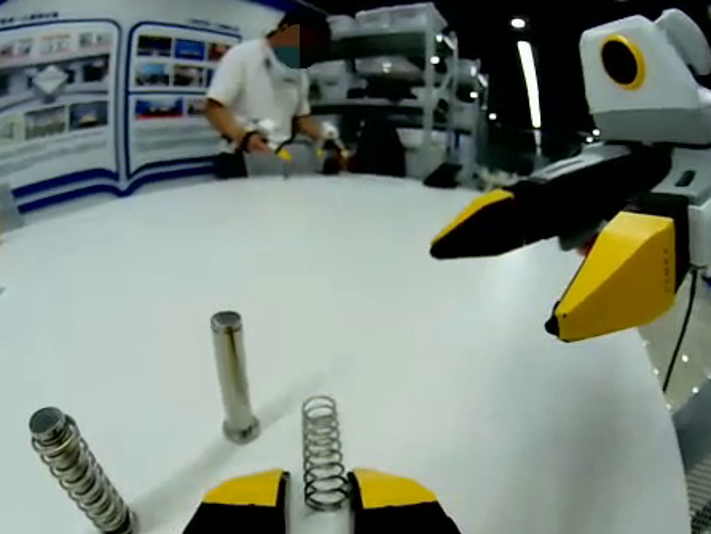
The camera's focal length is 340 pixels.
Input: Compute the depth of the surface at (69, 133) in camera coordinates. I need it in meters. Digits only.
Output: 1.33
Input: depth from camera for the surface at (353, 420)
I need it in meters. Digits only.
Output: 0.15
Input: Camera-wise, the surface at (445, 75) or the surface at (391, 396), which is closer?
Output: surface at (391, 396)
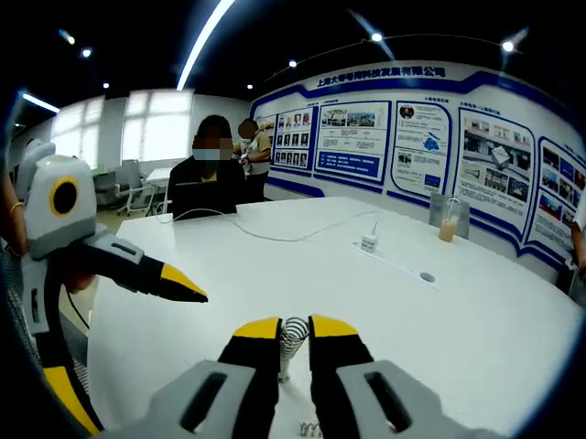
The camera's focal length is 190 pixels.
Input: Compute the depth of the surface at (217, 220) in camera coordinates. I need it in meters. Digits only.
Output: 0.56
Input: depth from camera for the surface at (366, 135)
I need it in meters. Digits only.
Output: 2.11
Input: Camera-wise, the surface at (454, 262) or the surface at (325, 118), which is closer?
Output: surface at (454, 262)
